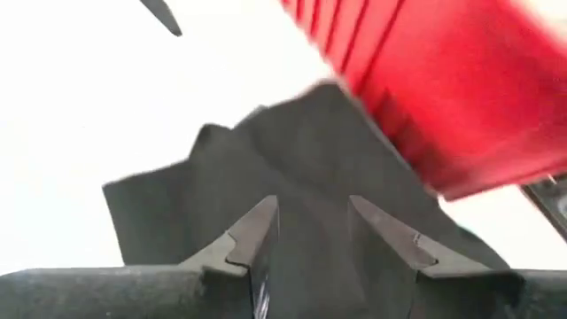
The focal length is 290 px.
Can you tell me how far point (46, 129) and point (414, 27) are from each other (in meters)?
0.384

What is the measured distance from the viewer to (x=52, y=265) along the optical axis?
269 mm

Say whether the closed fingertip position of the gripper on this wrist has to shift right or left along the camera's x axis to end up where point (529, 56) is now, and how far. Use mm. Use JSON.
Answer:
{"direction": "right", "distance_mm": 124}

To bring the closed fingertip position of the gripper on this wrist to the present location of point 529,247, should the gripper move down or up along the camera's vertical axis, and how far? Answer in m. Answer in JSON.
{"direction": "down", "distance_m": 0.074}

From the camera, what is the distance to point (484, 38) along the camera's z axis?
0.171 meters

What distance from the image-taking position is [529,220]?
0.320 meters

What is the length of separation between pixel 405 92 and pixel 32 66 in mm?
426

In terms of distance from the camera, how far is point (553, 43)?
0.145 meters

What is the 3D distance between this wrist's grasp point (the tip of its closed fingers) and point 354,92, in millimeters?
253

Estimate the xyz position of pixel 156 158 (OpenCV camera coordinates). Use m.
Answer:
(-0.140, -0.003, 0.315)

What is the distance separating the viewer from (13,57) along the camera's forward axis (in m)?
0.346

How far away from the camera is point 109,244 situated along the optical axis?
10.99 inches

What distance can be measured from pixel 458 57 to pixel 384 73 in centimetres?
8.1

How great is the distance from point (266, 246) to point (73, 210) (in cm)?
29.9

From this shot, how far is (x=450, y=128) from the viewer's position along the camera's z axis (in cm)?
23.7

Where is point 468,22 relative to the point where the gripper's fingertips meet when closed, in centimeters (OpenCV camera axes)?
(10.2, -10.3, 6.5)

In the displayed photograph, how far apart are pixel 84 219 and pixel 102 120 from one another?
0.113 meters

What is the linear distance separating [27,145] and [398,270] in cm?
39.5

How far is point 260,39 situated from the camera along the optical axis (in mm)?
385

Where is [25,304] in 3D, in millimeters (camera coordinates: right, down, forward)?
(-33, 18, 37)

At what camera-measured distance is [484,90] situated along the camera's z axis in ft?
0.629

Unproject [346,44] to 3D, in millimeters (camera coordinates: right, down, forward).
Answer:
(67, -124, 306)
